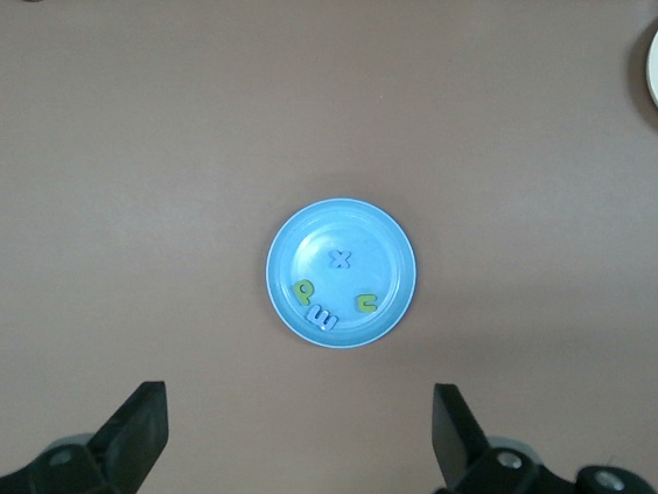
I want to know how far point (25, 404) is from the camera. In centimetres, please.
62

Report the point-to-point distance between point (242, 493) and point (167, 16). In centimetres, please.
67

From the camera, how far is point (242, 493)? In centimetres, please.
63

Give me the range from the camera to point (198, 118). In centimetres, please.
63

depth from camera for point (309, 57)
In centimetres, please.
63

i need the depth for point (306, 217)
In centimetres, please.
61

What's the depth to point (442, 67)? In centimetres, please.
63

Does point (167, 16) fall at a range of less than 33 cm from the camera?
no

